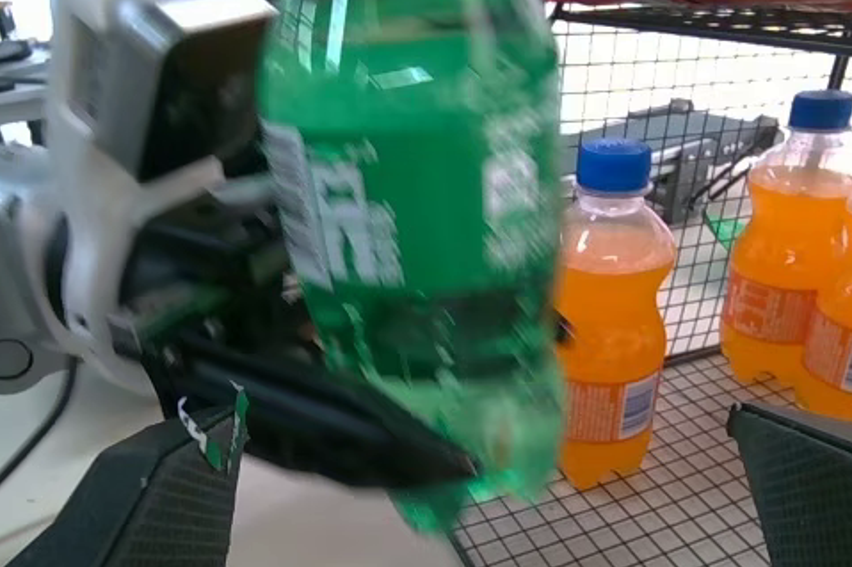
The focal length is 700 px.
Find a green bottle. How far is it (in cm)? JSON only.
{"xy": [409, 70], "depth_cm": 12.9}
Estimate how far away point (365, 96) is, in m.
0.129
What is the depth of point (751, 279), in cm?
37.9
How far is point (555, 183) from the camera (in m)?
0.151
